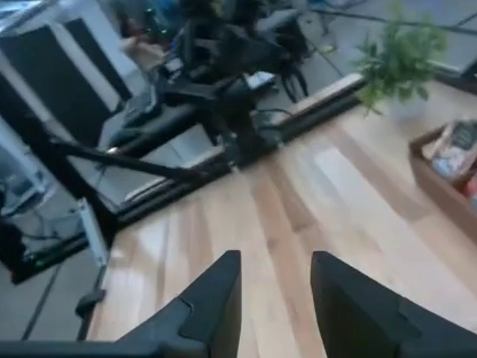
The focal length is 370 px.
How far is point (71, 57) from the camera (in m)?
3.71
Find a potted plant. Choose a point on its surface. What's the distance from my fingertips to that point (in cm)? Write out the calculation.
Where the fingertips would meet: at (277, 263), depth ≈ 10.9 cm
Potted plant: at (393, 65), depth ≈ 56.3 cm
Ahead = object depth − fingertip depth = 56.3 − 10.9 = 45.4 cm
Right of the fingertips ≈ 22.1 cm
Down from the fingertips ≈ -22.2 cm
Distance = √(ahead² + right² + down²) = √(45.4² + 22.1² + (-22.2)²) = 55.2 cm
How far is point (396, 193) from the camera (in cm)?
50.5
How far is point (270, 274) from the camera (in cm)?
49.7
